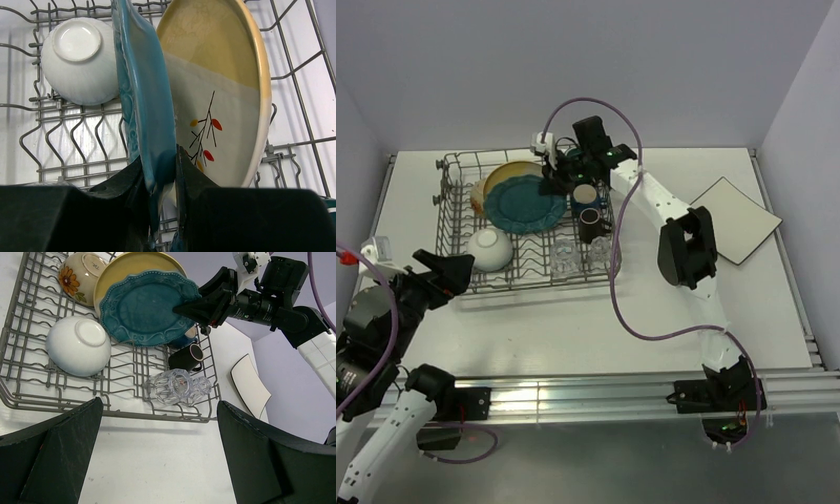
<question>camera to the white bowl near (79, 345) longer than camera to the teal scalloped plate near (144, 307)?
Options: Yes | No</question>
<answer>No</answer>
<question>camera to the white square plate near (251, 381) longer than camera to the flowered bowl near (80, 272)?
Options: Yes | No</question>
<answer>Yes</answer>
<question>camera to the spot at (123, 284) longer than camera to the spot at (167, 483)?
Options: No | Yes</question>
<answer>No</answer>
<question>camera to the leaf sprig near (80, 297) longer than camera to the spot at (48, 404)?
Options: Yes | No</question>
<answer>Yes</answer>
<question>Who's farther from the camera here, the spot at (193, 299) or the spot at (163, 340)?
Options: the spot at (163, 340) | the spot at (193, 299)</question>
<answer>the spot at (163, 340)</answer>
<question>What's the as-the-crow-flies distance from the teal scalloped plate near (144, 307) to the leaf sprig near (80, 297)?
Options: 0.144 m | 0.031 m | 0.014 m | 0.066 m</question>
<answer>0.144 m</answer>
<question>I'm wondering how far the white square plate near (251, 381) is from the spot at (167, 483).
Options: 0.562 m | 0.185 m | 0.322 m</question>
<answer>0.562 m</answer>
